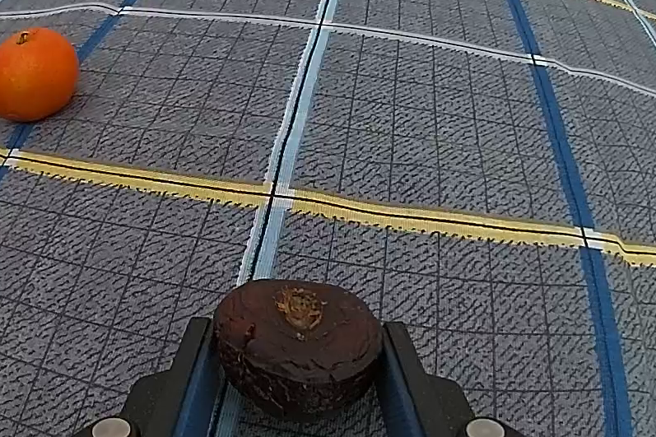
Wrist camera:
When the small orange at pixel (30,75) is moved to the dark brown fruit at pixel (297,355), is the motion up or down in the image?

down

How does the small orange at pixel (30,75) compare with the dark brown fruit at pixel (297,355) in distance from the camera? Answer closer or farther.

farther

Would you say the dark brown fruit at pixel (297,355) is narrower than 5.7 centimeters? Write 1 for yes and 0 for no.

1

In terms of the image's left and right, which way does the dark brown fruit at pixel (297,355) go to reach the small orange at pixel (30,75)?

left

